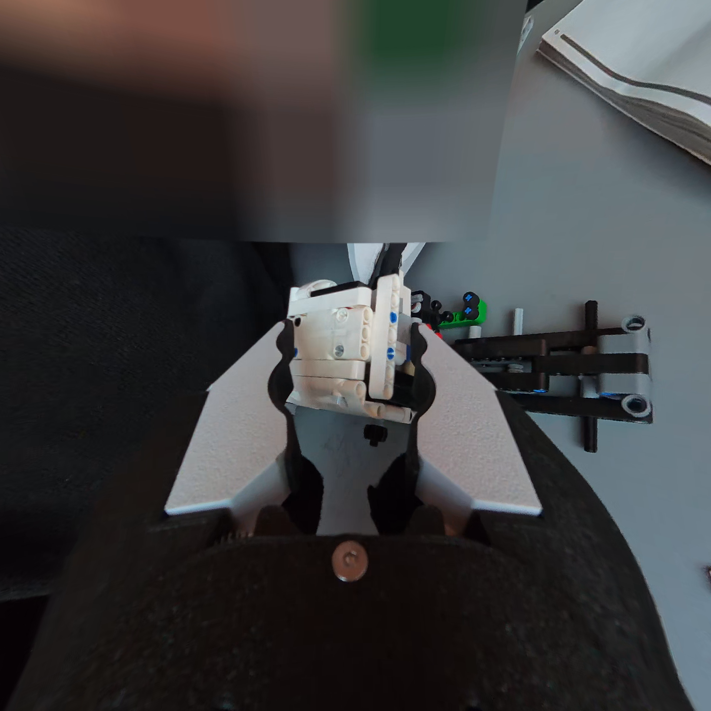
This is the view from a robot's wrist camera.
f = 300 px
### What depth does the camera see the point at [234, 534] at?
About 65 millimetres.

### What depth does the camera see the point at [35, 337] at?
About 181 millimetres.

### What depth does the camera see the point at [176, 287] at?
About 236 millimetres.

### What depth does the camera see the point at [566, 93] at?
About 191 millimetres.

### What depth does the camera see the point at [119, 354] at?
About 218 millimetres.

